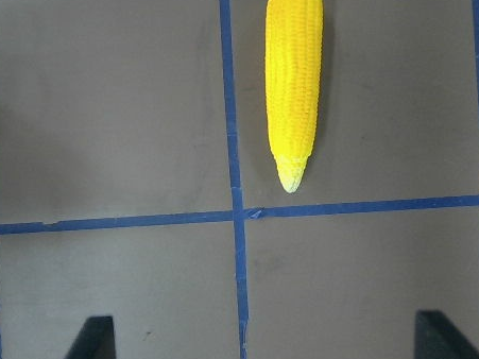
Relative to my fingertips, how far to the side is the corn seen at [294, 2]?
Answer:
44 mm to the right.
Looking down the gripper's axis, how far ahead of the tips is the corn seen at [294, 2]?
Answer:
275 mm.
